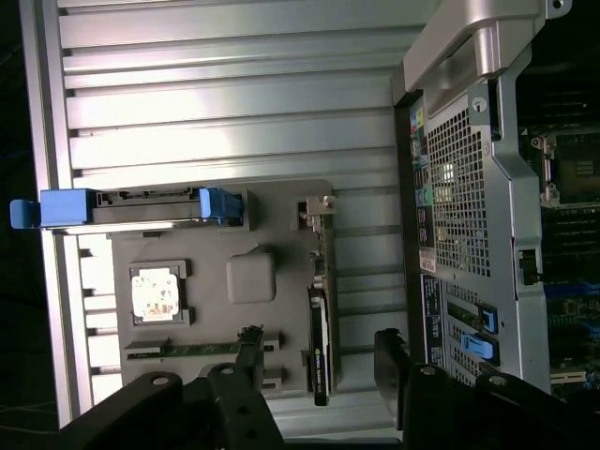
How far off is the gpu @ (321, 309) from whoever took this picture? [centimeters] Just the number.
28.9
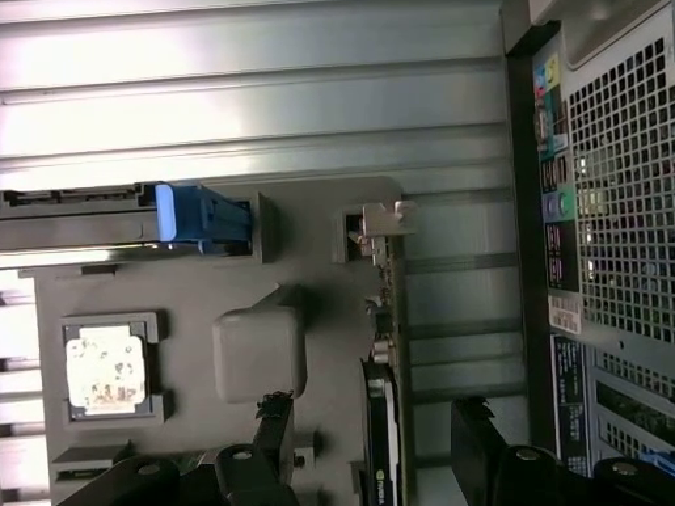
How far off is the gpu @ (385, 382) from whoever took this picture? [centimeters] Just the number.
23.2
